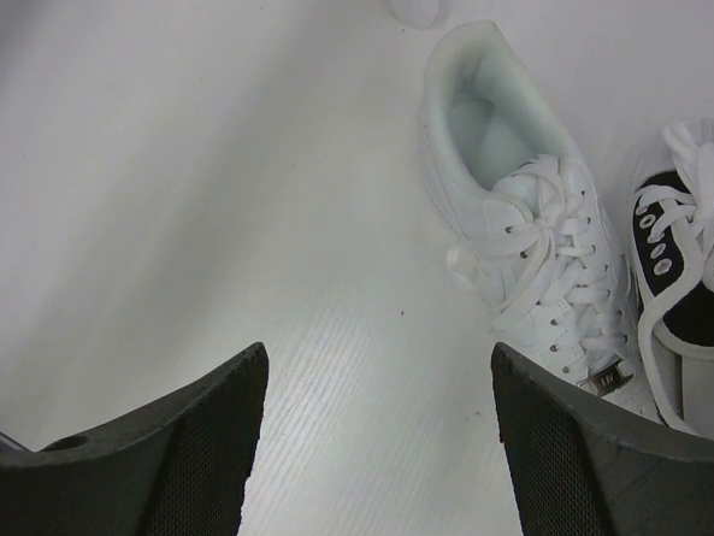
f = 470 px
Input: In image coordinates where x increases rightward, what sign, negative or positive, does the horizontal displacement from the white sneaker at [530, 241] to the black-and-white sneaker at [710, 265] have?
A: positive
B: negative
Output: A
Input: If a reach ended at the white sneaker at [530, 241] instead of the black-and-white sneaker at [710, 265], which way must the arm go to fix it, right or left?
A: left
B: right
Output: B
